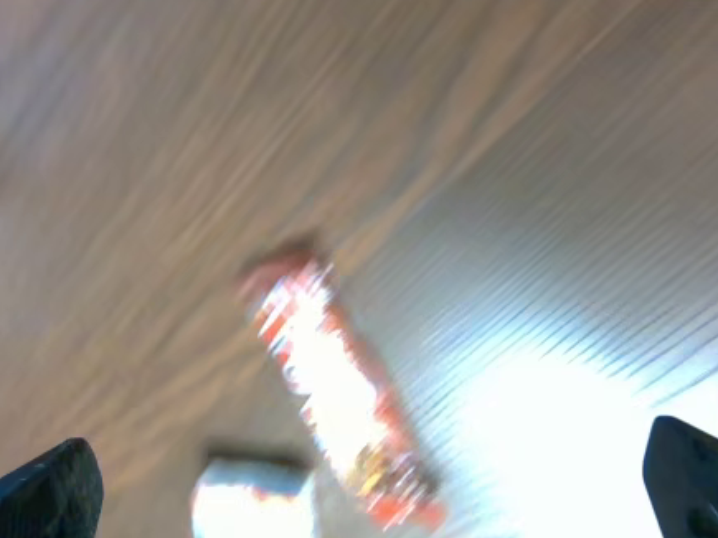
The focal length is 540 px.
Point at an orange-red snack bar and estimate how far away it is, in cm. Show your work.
Position in the image: (335, 372)
Edges: (272, 258), (409, 518)
Apparent size = √((409 − 272)² + (518 − 258)²) = 294 px
True size ≈ 18.3 cm
Distance from the camera = focal length × true size ÷ apparent size = 540 × 18.3 ÷ 294 = 33.6 cm
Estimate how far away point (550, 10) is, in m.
0.254
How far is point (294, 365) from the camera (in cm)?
32.6
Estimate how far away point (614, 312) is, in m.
0.280
